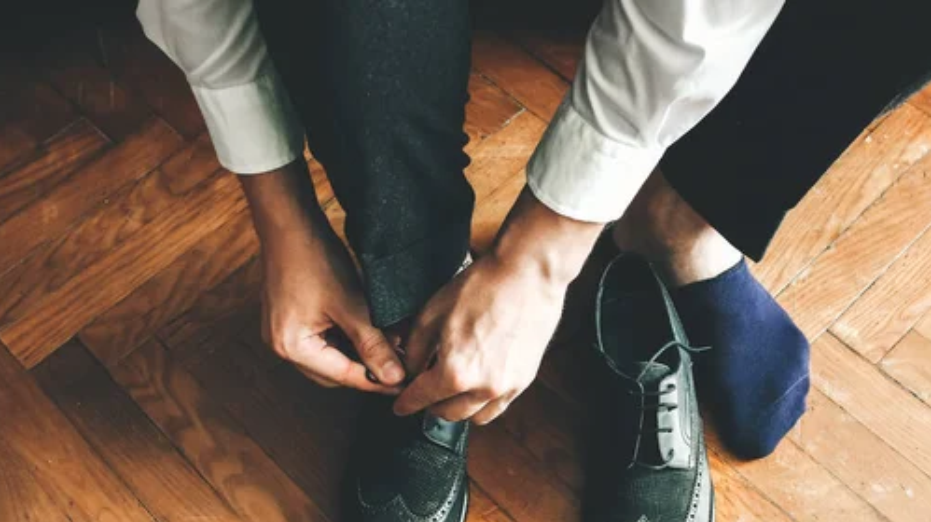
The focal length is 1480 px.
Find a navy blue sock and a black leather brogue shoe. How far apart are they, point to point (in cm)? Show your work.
Navy blue sock: pixel (745, 360), depth ≈ 113.7 cm
Black leather brogue shoe: pixel (646, 459), depth ≈ 109.4 cm
Gap in the image plane ≈ 10.8 cm
Depth gap = 113.7 - 109.4 = 4.3 cm
Distance = sqrt(gap in the image plane^2 + depth gap^2) = sqrt(10.8^2 + 4.3^2) = 11.6 cm
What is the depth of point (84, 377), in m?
1.183
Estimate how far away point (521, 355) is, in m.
0.950
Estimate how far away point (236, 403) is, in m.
1.173
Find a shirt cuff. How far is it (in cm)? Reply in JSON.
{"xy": [586, 168], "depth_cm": 89.6}
